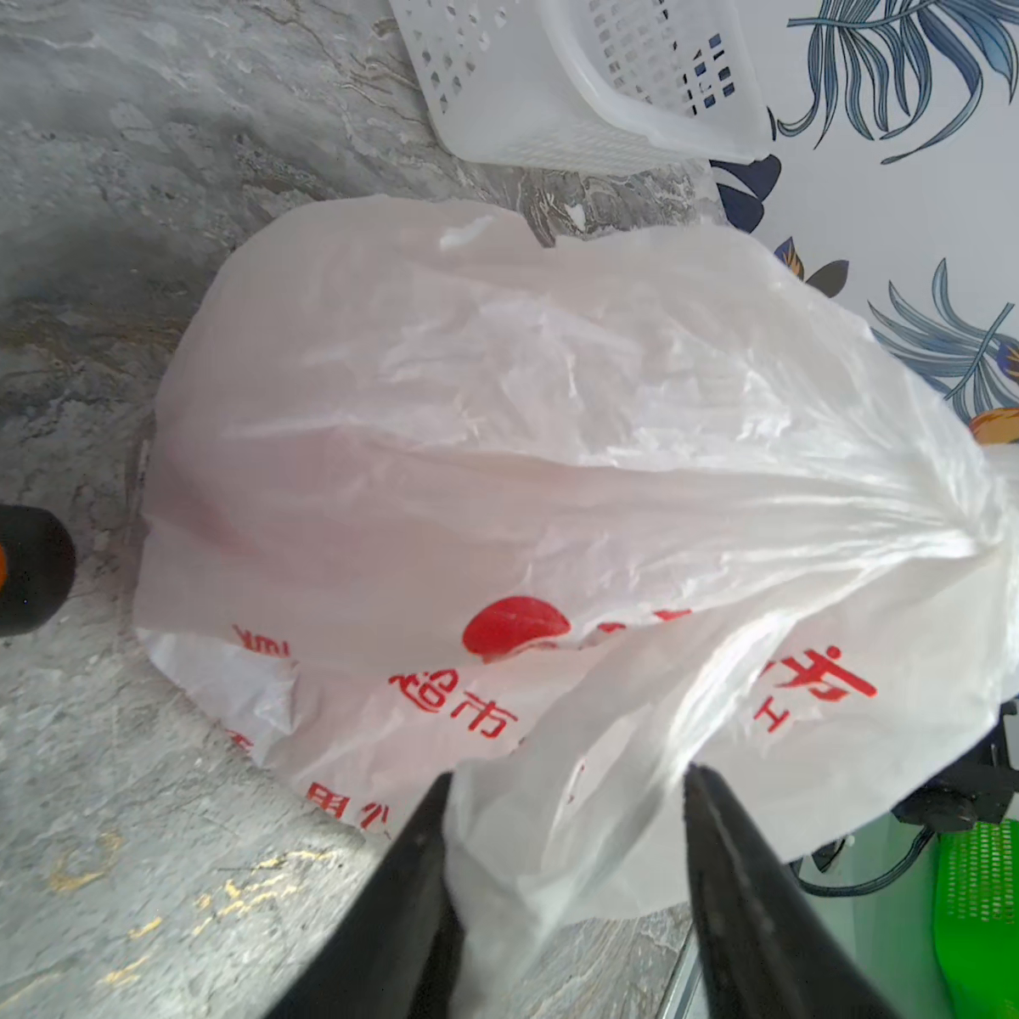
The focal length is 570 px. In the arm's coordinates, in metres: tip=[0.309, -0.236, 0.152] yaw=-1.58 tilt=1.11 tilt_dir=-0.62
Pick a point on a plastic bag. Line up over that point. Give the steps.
Plastic bag: at (570, 515)
Spot straight below the gripper: (251, 760)
Offset right in the picture ~ -0.006 m (as if seen from straight overhead; perspective puts the point's pixel right of the landing spot)
Offset up in the picture ~ 0.045 m
Picture right, in the arm's axes = (cos(yaw), sin(yaw)) = (cos(-1.58), sin(-1.58)) = (-0.009, -1.000)
Picture up, in the arm's axes = (-sin(yaw), cos(yaw)) = (1.000, -0.009)
Move = offset right * picture right + offset up * picture up = -0.006 * (-0.009, -1.000) + 0.045 * (1.000, -0.009) = (0.045, 0.006) m
Goal = tip + move = (0.309, -0.236) + (0.045, 0.006) = (0.354, -0.230) m
Distance to move = sqrt(0.045**2 + 0.006**2) = 0.045 m
Lined up before moving (within 0.02 m)? 0.045 >= 0.02, so no
